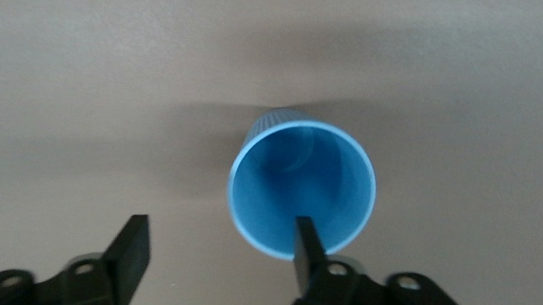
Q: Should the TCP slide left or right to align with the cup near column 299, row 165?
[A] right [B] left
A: [A]
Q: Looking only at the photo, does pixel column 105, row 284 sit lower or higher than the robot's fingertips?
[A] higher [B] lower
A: [B]
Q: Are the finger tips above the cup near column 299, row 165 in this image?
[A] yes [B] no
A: [B]
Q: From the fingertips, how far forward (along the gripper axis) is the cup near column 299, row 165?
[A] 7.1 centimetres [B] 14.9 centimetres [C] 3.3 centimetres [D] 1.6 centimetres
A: [B]
